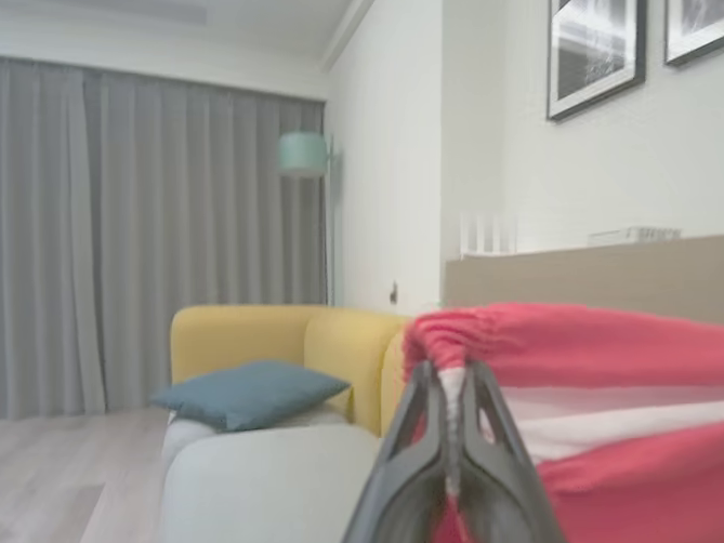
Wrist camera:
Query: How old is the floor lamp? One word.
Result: Unknown
Query: Is the distance from the camera to the point at (x=18, y=516) greater than the distance to the point at (x=163, y=307)?
Result: nope
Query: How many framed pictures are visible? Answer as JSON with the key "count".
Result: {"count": 2}
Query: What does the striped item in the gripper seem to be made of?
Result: Soft fabric
Query: What's the distance from my viewpoint to the point at (x=163, y=156)?
Result: 12.0 feet
Query: Which of these two is further from the camera: the blue cushion at pixel (x=249, y=394), the point at (x=197, y=90)?
Result: the point at (x=197, y=90)
Query: Checking: how far is the point at (x=442, y=273) from the blue cushion at pixel (x=249, y=394)?
Result: 2.7 feet
